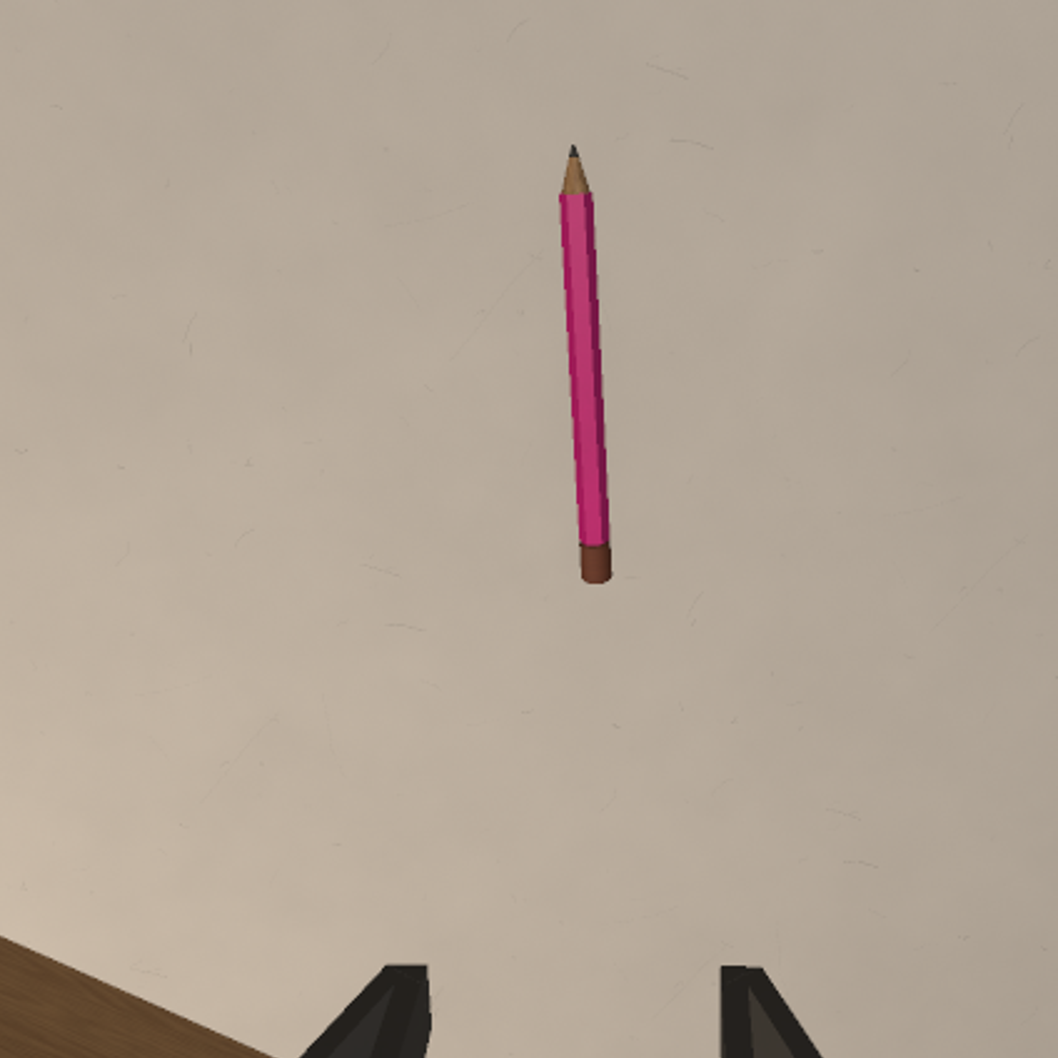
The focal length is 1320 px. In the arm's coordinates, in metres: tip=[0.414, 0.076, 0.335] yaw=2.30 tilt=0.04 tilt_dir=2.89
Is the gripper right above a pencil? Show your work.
Pencil: pixel (585, 370)
Where the gripper would land: (615, 334)
Offset right in the image ≈ -0.009 m
Offset up in the image ≈ -0.009 m
Image right, in the arm's axes = (cos(yaw), sin(yaw)) = (cos(2.30), sin(2.30)) = (-0.666, 0.746)
Image up, in the arm's axes = (-sin(yaw), cos(yaw)) = (-0.746, -0.666)
Move = offset right × image right + offset up × image up = -0.009 × (-0.666, 0.746) + (-0.009) × (-0.746, -0.666) = (0.013, -0.001) m
Goal = tip + move = (0.414, 0.076) + (0.013, -0.001) = (0.427, 0.075) m
Distance to move = √(0.013² + (-0.001)²) = 0.013 m
Lined up (within 0.02 m)? 0.013 < 0.02, so yes
